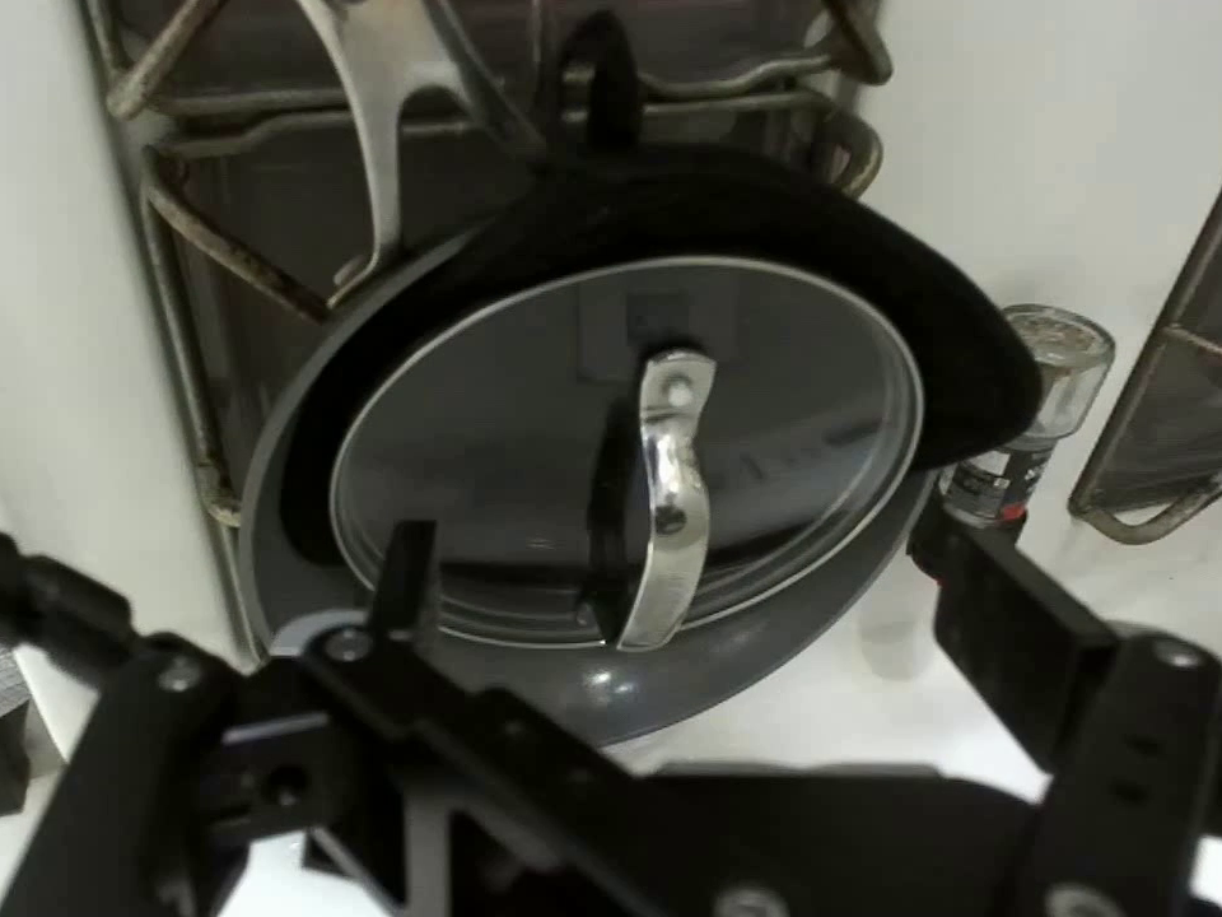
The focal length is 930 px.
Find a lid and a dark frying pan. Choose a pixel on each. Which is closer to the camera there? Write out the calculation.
Lid: pixel (485, 431), depth ≈ 24.5 cm
Dark frying pan: pixel (633, 205), depth ≈ 18.9 cm
Depths: 18.9 < 24.5
Closer to the camera: dark frying pan
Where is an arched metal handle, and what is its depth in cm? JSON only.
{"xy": [677, 373], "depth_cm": 22.2}
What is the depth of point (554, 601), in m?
0.307
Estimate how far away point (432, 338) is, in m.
0.211
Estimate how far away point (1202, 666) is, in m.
0.113
